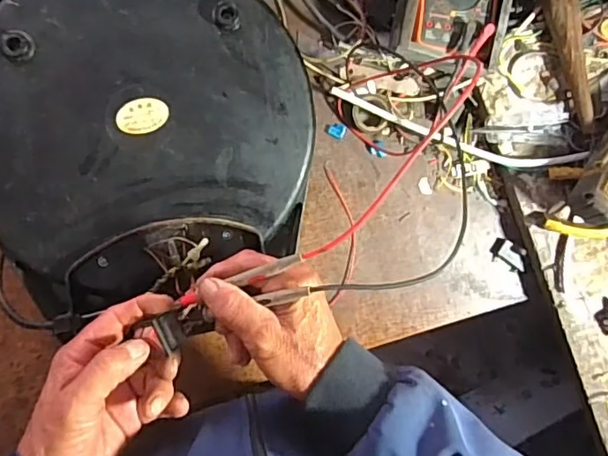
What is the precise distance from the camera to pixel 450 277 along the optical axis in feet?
2.013

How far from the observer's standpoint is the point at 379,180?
601 millimetres

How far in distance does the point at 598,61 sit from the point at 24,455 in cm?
64.5

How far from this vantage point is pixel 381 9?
594mm

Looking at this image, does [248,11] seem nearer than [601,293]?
Yes

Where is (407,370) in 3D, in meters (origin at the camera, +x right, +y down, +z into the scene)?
(0.073, 0.098, 0.410)

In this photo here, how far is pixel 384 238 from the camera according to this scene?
23.86 inches

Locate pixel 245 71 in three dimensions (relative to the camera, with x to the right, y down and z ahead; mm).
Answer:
(-53, -145, 484)

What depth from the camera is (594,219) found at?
0.528m

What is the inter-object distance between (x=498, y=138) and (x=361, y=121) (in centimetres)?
14.8

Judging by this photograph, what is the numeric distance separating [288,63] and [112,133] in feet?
0.552

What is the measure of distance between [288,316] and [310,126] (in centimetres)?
18.6

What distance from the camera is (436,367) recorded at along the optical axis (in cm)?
146.6

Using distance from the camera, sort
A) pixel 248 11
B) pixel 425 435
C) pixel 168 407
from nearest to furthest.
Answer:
pixel 425 435
pixel 168 407
pixel 248 11

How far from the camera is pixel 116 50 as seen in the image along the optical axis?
46.7cm

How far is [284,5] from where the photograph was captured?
23.17 inches

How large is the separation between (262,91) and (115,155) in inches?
5.58

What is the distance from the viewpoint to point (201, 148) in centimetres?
48.3

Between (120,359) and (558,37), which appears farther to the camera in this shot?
(558,37)

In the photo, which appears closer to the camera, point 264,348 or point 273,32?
point 264,348

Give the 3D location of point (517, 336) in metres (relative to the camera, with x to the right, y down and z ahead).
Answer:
(0.540, 0.264, 1.445)

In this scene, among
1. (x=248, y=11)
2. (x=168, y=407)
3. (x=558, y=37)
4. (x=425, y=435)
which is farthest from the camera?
(x=558, y=37)

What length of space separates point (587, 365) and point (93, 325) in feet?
1.588
